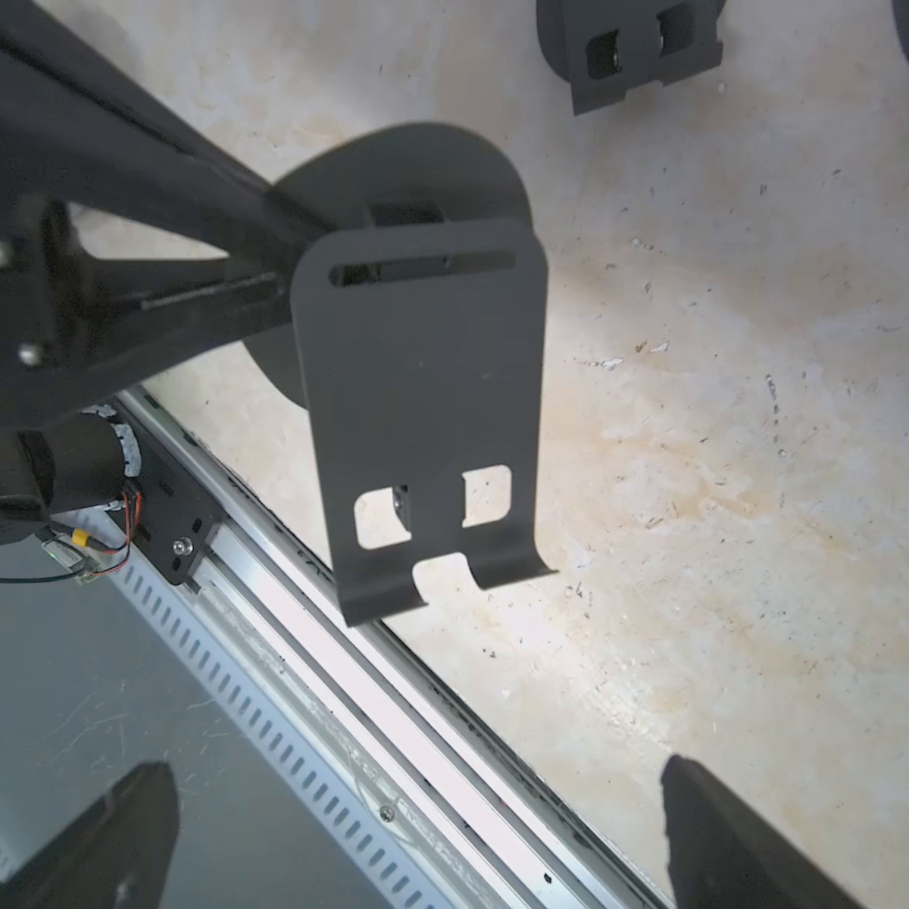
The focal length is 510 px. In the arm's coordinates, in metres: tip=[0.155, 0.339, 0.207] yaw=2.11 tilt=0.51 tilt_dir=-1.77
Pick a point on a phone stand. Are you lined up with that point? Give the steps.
Phone stand: at (418, 410)
Going straight down, the gripper lands at: (561, 536)
Error right in the picture ≈ -0.011 m
Error up in the picture ≈ 0.063 m
Picture right, in the arm's axes = (cos(yaw), sin(yaw)) = (cos(2.11), sin(2.11)) = (-0.513, 0.858)
Picture up, in the arm's axes = (-sin(yaw), cos(yaw)) = (-0.858, -0.513)
Move = error right × picture right + error up × picture up = -0.011 × (-0.513, 0.858) + 0.063 × (-0.858, -0.513) = (-0.048, -0.042) m
New position = tip + move = (0.155, 0.339) + (-0.048, -0.042) = (0.107, 0.297) m
Length of the move = √((-0.048)² + (-0.042)²) = 0.064 m
Lined up (within 0.02 m)? 0.064 ≥ 0.02, so no
